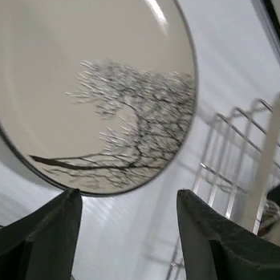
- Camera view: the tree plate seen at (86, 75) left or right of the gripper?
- Left
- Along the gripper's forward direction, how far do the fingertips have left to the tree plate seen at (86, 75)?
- Around 5.7in
